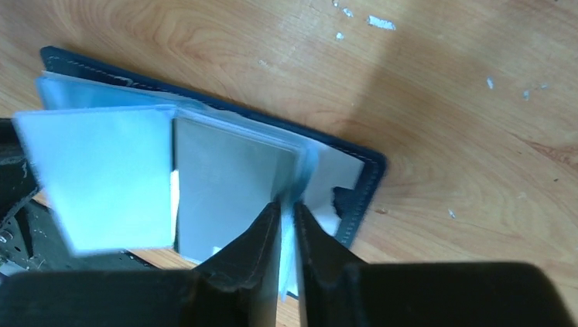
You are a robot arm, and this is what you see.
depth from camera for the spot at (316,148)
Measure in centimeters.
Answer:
Around 13 cm.
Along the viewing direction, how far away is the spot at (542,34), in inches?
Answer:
Around 4 in.
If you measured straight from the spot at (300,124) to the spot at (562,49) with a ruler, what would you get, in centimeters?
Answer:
Around 8 cm.
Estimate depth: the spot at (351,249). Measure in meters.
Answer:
Around 0.16 m.
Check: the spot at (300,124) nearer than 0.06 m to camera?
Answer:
No.
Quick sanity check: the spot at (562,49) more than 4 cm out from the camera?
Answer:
Yes.
